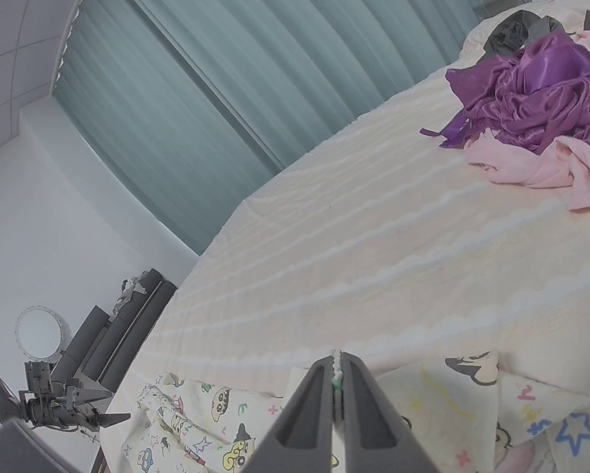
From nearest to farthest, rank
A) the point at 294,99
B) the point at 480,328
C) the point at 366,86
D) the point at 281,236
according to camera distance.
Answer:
the point at 480,328 → the point at 281,236 → the point at 366,86 → the point at 294,99

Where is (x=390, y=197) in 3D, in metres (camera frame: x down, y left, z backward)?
(-0.058, -0.139, -0.320)

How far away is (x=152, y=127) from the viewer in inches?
65.91

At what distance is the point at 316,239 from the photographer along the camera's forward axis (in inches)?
15.31

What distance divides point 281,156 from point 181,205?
1158mm

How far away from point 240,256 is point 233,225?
50.0cm

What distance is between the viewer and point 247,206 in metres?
1.24

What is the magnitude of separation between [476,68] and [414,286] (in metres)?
0.32

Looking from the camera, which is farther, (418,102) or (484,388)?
(418,102)

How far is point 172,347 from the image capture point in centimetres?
52.8

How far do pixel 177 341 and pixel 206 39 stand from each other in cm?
166.7

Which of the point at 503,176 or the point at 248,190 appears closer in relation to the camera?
the point at 503,176

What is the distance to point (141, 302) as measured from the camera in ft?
6.42

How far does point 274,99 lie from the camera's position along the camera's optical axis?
1.35 metres

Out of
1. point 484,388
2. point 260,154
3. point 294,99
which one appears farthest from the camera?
point 260,154

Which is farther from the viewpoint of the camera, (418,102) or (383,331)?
(418,102)

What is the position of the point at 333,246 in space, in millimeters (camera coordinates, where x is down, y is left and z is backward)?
(15, -56, -336)

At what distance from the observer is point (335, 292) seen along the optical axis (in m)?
0.26

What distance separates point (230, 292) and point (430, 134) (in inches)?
19.99

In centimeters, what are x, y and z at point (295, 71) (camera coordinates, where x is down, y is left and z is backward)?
(-96.9, 2.6, -121.6)

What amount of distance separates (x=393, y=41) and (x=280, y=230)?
1236 millimetres

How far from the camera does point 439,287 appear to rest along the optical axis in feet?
0.55

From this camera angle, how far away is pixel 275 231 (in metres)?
0.58
